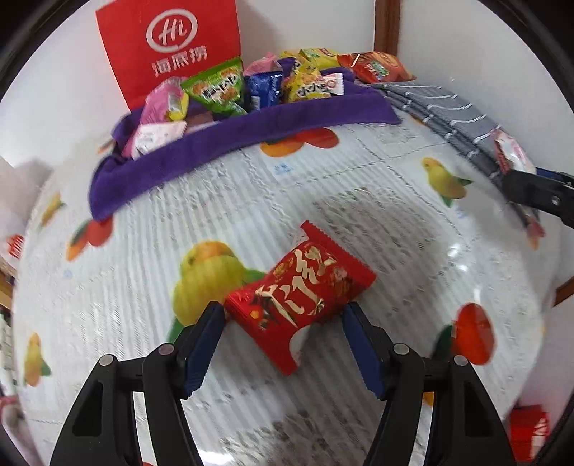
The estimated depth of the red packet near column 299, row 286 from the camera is eleven centimetres.
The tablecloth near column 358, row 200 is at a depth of sixteen centimetres.
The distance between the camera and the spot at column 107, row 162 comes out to seventeen centimetres.
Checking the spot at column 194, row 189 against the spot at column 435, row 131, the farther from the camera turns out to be the spot at column 435, row 131.
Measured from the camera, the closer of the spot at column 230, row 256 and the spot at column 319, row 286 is the spot at column 319, row 286.
